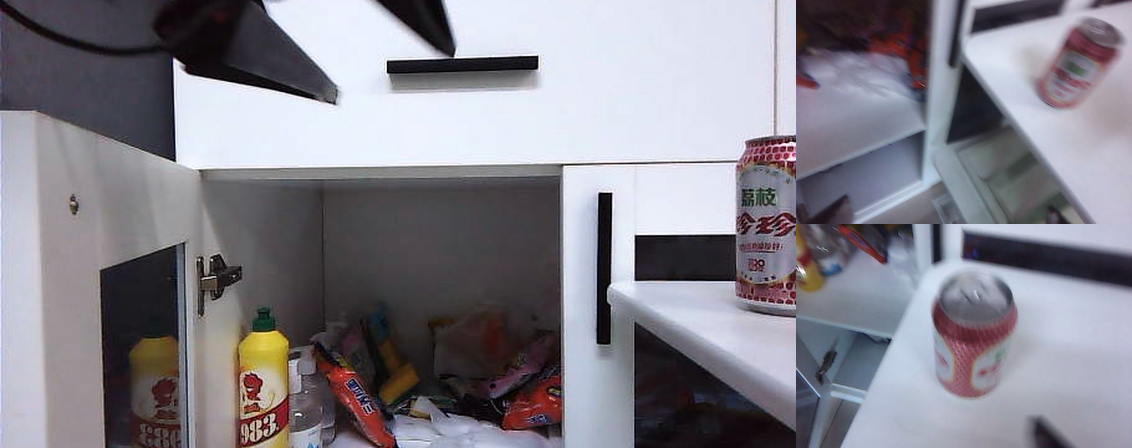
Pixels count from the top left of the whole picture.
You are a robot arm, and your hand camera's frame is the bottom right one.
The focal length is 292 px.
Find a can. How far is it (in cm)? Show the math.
Pixel: (974, 336)
Opposite edges: (933, 322), (1006, 345)
Apparent size = sqrt((1006 - 933)**2 + (345 - 322)**2) = 77 px
Physical size ~ 5.7 cm
Distance = focal length * physical size / apparent size = 292 * 5.7 / 77 = 21.6 cm
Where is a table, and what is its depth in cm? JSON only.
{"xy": [1079, 371], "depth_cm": 29.8}
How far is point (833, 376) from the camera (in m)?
1.124
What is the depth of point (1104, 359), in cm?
30.7
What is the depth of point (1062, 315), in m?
0.346
